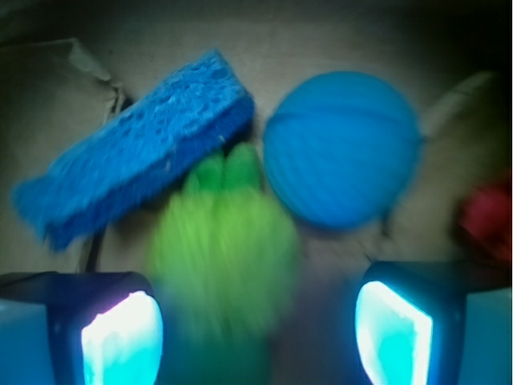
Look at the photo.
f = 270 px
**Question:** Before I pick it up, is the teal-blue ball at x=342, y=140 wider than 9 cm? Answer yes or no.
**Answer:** No.

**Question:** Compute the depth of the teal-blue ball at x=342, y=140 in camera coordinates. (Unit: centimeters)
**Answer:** Around 5.8 cm.

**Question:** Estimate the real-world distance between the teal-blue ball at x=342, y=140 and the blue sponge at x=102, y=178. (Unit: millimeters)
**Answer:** Around 60 mm.

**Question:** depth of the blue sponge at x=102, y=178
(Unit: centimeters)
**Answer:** Around 6.8 cm.

